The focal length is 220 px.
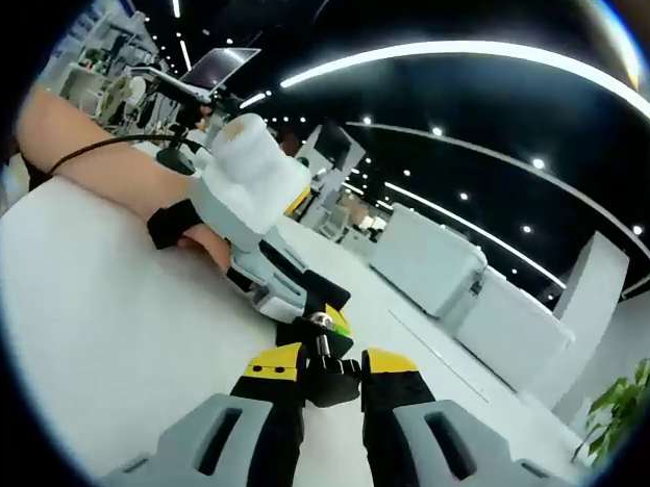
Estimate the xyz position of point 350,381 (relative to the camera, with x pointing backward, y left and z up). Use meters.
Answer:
(-0.093, -0.012, -0.069)

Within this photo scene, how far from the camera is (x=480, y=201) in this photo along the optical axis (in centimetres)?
357.6

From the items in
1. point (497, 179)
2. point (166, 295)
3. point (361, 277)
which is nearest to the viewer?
point (166, 295)

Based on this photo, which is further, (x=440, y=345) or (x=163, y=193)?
(x=440, y=345)

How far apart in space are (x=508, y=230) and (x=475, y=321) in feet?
14.957

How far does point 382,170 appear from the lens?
5.059 metres

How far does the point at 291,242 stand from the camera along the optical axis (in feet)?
1.527

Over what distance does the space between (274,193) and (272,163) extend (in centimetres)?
1.8

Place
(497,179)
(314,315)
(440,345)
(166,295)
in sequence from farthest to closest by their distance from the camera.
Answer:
(497,179)
(440,345)
(314,315)
(166,295)

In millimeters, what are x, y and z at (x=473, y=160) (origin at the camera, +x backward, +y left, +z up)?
(-2873, -2463, 1394)

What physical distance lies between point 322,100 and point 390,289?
4667 mm

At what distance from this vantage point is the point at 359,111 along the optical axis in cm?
376.3

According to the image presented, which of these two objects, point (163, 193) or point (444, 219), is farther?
point (444, 219)

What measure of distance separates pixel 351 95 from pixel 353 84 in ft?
1.078

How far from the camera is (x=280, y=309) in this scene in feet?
0.513

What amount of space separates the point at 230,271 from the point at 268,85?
5510 mm

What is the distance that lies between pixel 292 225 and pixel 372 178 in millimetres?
4821

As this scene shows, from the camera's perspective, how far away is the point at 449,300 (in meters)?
0.659

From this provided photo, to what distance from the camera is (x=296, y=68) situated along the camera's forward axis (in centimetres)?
306.2

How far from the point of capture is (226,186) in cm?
12.3

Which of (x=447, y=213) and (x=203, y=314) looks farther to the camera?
(x=447, y=213)

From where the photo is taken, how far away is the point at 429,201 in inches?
180.93

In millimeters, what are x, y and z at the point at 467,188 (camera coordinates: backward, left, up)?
(-3636, -2828, 1100)
